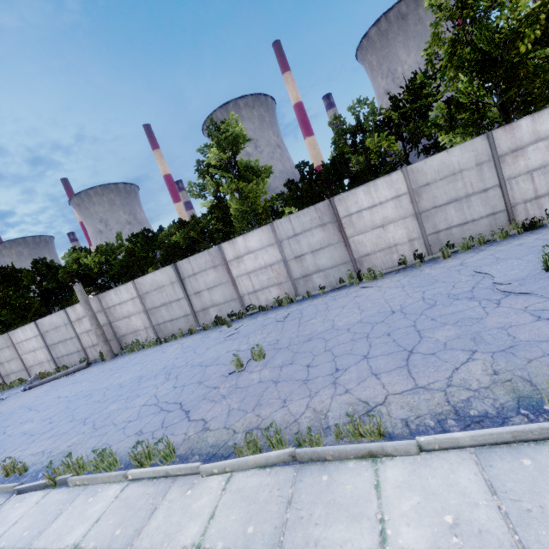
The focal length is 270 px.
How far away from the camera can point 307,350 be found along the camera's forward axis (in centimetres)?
690

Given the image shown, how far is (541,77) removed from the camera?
11234mm

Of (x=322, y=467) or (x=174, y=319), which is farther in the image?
(x=174, y=319)

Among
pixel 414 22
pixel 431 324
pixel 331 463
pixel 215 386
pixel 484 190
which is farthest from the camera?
pixel 414 22

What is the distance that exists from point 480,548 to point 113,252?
25.7m

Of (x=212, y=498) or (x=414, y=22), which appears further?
(x=414, y=22)

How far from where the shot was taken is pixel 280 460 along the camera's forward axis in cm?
369

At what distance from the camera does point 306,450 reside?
3547 mm

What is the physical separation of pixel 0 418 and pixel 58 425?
267 inches

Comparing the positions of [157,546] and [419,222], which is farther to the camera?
[419,222]

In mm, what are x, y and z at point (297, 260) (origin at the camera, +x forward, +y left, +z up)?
(12656, -1048, 653)

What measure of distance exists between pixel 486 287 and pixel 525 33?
9265 millimetres

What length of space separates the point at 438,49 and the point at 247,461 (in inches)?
629

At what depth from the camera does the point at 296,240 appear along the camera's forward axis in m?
12.5

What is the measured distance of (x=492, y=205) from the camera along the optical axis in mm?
10203

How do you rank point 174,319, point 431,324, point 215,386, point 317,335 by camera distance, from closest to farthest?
point 431,324 < point 215,386 < point 317,335 < point 174,319

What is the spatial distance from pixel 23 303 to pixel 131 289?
57.9ft

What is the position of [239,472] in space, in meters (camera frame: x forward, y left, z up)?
(3.82, 0.48, -2.75)

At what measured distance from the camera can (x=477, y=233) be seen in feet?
34.6

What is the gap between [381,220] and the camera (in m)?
11.2

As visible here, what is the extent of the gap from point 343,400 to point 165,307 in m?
12.9

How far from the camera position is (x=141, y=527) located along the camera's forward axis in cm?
354

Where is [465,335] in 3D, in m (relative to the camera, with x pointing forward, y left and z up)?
(4.96, -3.45, -1.11)
